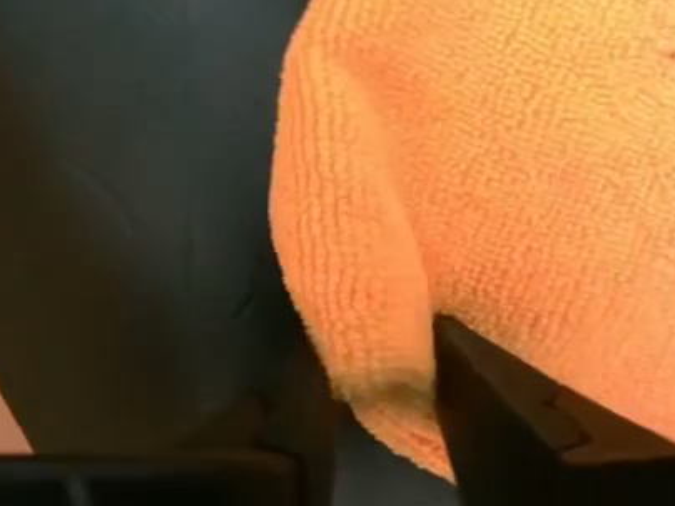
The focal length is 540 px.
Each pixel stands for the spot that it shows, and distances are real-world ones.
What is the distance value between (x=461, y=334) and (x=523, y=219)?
27 millimetres

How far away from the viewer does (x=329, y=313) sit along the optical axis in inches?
3.61

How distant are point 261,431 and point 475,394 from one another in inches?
1.36

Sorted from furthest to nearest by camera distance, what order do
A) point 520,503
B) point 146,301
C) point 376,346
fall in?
1. point 146,301
2. point 376,346
3. point 520,503

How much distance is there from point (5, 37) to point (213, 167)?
5.1cm

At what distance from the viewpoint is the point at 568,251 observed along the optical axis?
0.348ft

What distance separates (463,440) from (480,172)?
0.050 m

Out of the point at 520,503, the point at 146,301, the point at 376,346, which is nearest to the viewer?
the point at 520,503

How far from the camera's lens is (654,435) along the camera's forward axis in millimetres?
62

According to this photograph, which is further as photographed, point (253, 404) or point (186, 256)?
point (186, 256)

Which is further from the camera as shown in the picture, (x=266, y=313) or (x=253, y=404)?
(x=266, y=313)

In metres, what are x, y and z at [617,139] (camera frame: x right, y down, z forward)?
(0.055, -0.022, 0.105)

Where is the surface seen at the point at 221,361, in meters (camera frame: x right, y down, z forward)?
(-0.024, 0.022, 0.112)

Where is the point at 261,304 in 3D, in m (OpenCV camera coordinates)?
(-0.016, 0.011, 0.111)

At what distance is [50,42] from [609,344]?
0.129 m

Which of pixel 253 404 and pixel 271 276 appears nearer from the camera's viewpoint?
pixel 253 404

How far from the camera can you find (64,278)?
11.2 cm

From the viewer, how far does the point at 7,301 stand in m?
0.113

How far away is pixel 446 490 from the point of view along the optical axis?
0.363 ft

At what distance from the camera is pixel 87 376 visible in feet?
0.371

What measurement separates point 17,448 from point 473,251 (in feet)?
0.344

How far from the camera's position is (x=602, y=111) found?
0.104 metres

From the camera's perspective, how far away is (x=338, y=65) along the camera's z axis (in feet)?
0.327
